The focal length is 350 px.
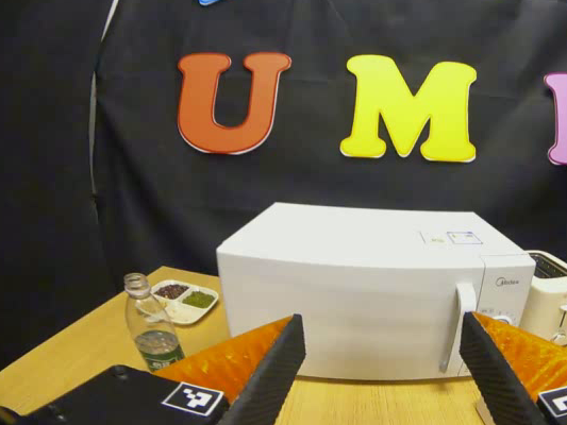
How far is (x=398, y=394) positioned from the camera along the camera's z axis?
38.8cm

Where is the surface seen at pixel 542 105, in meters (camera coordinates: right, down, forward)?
(0.632, -0.297, 0.626)

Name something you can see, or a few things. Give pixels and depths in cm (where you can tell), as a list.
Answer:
- white toaster (559,296): 37.9 cm
- water bottle (150,322)
- small dish (186,300): 67.4 cm
- white microwave oven (374,290): 36.8 cm
- vertical white door handle (466,299): 33.5 cm

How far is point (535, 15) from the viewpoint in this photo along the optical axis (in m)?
0.580

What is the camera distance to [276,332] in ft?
0.480

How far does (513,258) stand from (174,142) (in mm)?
801

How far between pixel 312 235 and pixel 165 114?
0.604 meters

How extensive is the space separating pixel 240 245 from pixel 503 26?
897 millimetres

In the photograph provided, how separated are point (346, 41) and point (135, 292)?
765mm

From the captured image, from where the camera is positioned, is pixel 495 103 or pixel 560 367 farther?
pixel 495 103

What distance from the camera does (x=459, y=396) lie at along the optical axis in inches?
14.43

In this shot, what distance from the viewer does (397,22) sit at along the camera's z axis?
0.701m

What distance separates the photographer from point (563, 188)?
0.649m

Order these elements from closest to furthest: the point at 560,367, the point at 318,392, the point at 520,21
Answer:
1. the point at 560,367
2. the point at 318,392
3. the point at 520,21

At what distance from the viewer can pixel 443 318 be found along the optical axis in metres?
0.368

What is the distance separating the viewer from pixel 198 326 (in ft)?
1.961

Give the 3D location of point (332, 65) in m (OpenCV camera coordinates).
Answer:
(0.103, -0.408, 0.759)

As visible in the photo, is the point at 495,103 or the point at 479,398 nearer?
the point at 479,398
